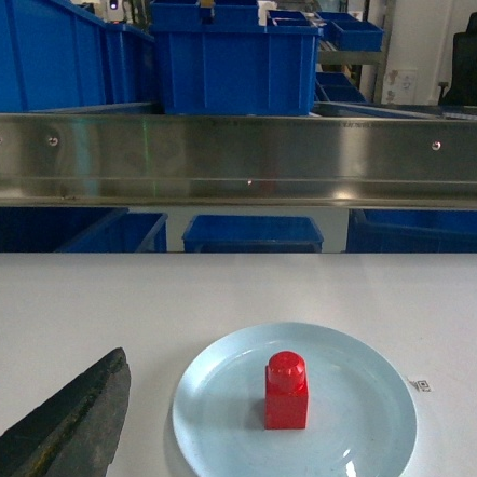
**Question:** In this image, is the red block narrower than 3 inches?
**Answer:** Yes

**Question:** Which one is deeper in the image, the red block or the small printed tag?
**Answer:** The small printed tag

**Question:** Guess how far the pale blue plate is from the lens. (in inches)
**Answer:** Around 12.1 inches

